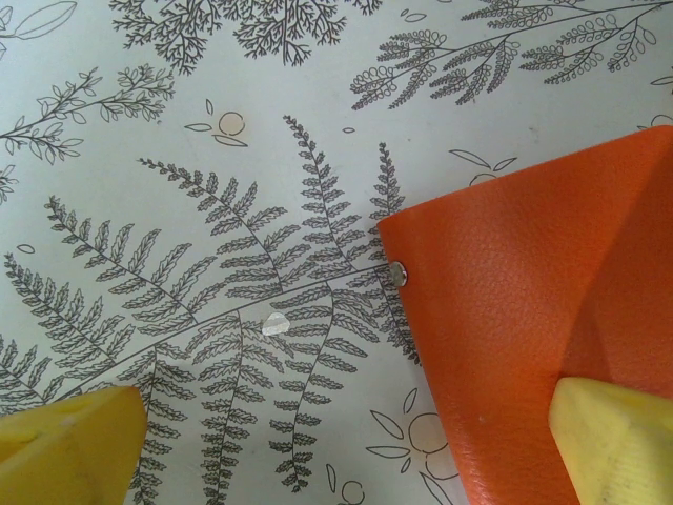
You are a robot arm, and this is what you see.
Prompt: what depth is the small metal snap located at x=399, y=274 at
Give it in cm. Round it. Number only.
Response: 10

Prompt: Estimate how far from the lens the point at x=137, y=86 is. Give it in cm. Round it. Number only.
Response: 12

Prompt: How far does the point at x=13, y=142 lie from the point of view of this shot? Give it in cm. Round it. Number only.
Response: 12

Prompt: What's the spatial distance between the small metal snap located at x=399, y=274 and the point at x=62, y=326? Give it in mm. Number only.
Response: 93

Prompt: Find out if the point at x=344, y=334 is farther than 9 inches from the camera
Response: Nope.

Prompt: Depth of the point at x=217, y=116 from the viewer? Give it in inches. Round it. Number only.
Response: 5

